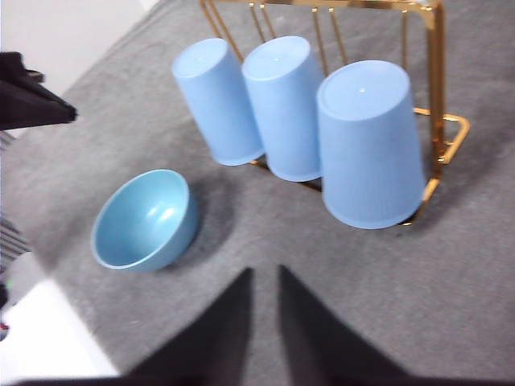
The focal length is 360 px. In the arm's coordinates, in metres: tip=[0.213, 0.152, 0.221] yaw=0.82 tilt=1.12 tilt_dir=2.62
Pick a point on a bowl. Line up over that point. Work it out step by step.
Bowl: at (146, 219)
Where the gripper would land: below the image
Offset right in the image ≈ -0.232 m
Offset up in the image ≈ 0.198 m
Image right, in the arm's axes = (cos(yaw), sin(yaw)) = (cos(0.82), sin(0.82)) = (0.682, 0.731)
Image up, in the arm's axes = (-sin(yaw), cos(yaw)) = (-0.731, 0.682)
Move = offset right × image right + offset up × image up = -0.232 × (0.682, 0.731) + 0.198 × (-0.731, 0.682) = (-0.303, -0.035) m
Target = tip + move = (0.213, 0.152) + (-0.303, -0.035) = (-0.090, 0.117) m
Distance to move = √((-0.303)² + (-0.035)²) = 0.305 m
Lined up before moving (within 0.02 m)? 0.305 ≥ 0.02, so no
